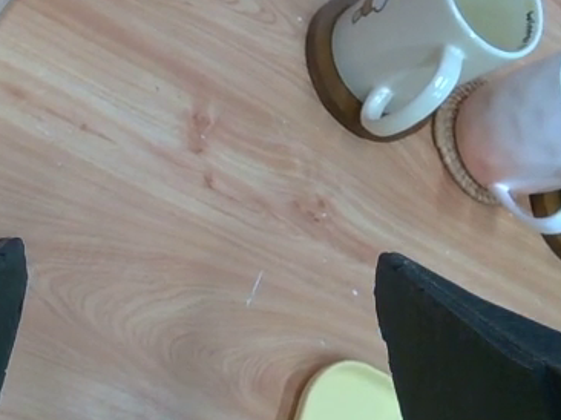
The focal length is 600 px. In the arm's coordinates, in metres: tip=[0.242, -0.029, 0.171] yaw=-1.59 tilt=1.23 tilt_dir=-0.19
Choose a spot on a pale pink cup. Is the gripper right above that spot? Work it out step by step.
Pale pink cup: pixel (557, 124)
Going straight down, the gripper lands at: (54, 318)
Error right in the picture ≈ 0.268 m
Error up in the picture ≈ 0.122 m
Picture right, in the arm's axes = (cos(yaw), sin(yaw)) = (cos(-1.59), sin(-1.59)) = (-0.019, -1.000)
Picture up, in the arm's axes = (-sin(yaw), cos(yaw)) = (1.000, -0.019)
Move = error right * picture right + error up * picture up = 0.268 * (-0.019, -1.000) + 0.122 * (1.000, -0.019) = (0.117, -0.270) m
Target = tip + move = (0.242, -0.029) + (0.117, -0.270) = (0.359, -0.299) m
Distance to move = sqrt(0.117^2 + (-0.270)^2) = 0.294 m
Lined up (within 0.02 m)? 0.294 >= 0.02, so no
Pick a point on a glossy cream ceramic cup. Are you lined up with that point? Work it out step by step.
Glossy cream ceramic cup: pixel (422, 28)
Going straight down, the gripper lands at: (54, 318)
Error right in the picture ≈ 0.168 m
Error up in the picture ≈ 0.160 m
Picture right, in the arm's axes = (cos(yaw), sin(yaw)) = (cos(-1.59), sin(-1.59)) = (-0.019, -1.000)
Picture up, in the arm's axes = (-sin(yaw), cos(yaw)) = (1.000, -0.019)
Move = error right * picture right + error up * picture up = 0.168 * (-0.019, -1.000) + 0.160 * (1.000, -0.019) = (0.157, -0.171) m
Target = tip + move = (0.242, -0.029) + (0.157, -0.171) = (0.399, -0.200) m
Distance to move = sqrt(0.157^2 + (-0.171)^2) = 0.232 m
Lined up (within 0.02 m)? 0.232 >= 0.02, so no
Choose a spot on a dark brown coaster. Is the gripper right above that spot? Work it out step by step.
Dark brown coaster: pixel (333, 91)
Going straight down, the gripper lands at: (54, 318)
Error right in the picture ≈ 0.163 m
Error up in the picture ≈ 0.154 m
Picture right, in the arm's axes = (cos(yaw), sin(yaw)) = (cos(-1.59), sin(-1.59)) = (-0.019, -1.000)
Picture up, in the arm's axes = (-sin(yaw), cos(yaw)) = (1.000, -0.019)
Move = error right * picture right + error up * picture up = 0.163 * (-0.019, -1.000) + 0.154 * (1.000, -0.019) = (0.151, -0.166) m
Target = tip + move = (0.242, -0.029) + (0.151, -0.166) = (0.393, -0.195) m
Distance to move = sqrt(0.151^2 + (-0.166)^2) = 0.224 m
Lined up (within 0.02 m)? 0.224 >= 0.02, so no
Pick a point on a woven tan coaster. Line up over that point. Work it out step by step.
Woven tan coaster: pixel (475, 189)
Going straight down, the gripper lands at: (54, 318)
Error right in the picture ≈ 0.291 m
Error up in the picture ≈ 0.109 m
Picture right, in the arm's axes = (cos(yaw), sin(yaw)) = (cos(-1.59), sin(-1.59)) = (-0.019, -1.000)
Picture up, in the arm's axes = (-sin(yaw), cos(yaw)) = (1.000, -0.019)
Move = error right * picture right + error up * picture up = 0.291 * (-0.019, -1.000) + 0.109 * (1.000, -0.019) = (0.103, -0.293) m
Target = tip + move = (0.242, -0.029) + (0.103, -0.293) = (0.345, -0.322) m
Distance to move = sqrt(0.103^2 + (-0.293)^2) = 0.311 m
Lined up to begin with (within 0.02 m)? 0.311 >= 0.02, so no
